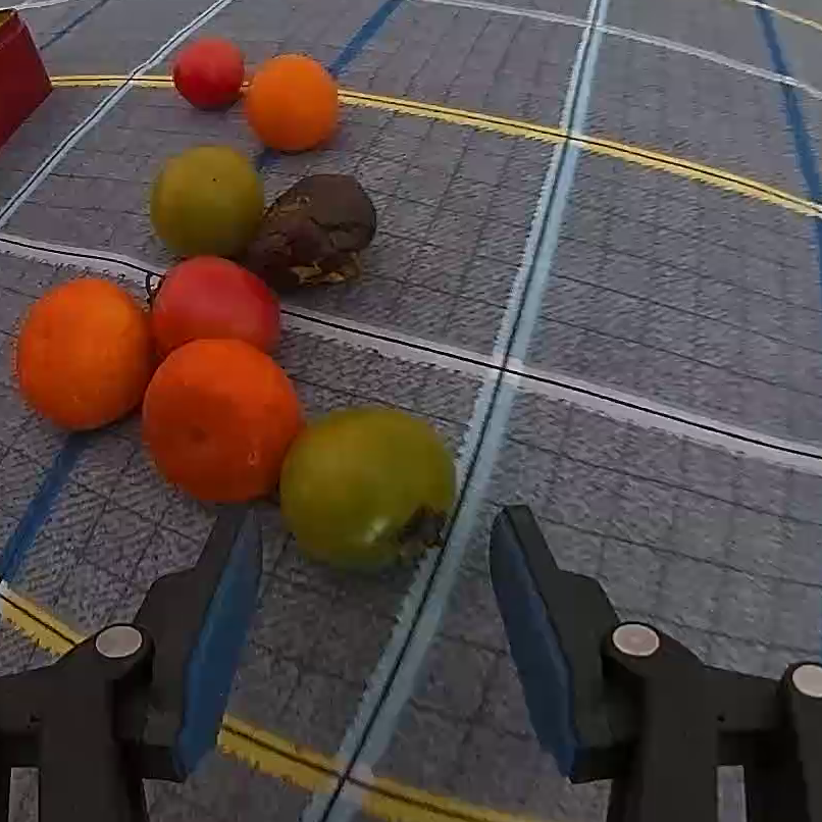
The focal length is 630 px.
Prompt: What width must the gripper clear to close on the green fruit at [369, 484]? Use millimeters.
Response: approx. 36 mm

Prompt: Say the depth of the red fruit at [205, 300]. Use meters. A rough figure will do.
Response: approx. 0.15 m

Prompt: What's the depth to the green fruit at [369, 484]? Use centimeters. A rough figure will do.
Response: approx. 12 cm

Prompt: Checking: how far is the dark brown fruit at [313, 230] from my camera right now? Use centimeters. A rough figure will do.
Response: approx. 16 cm

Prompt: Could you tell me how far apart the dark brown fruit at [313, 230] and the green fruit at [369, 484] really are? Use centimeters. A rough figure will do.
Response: approx. 8 cm

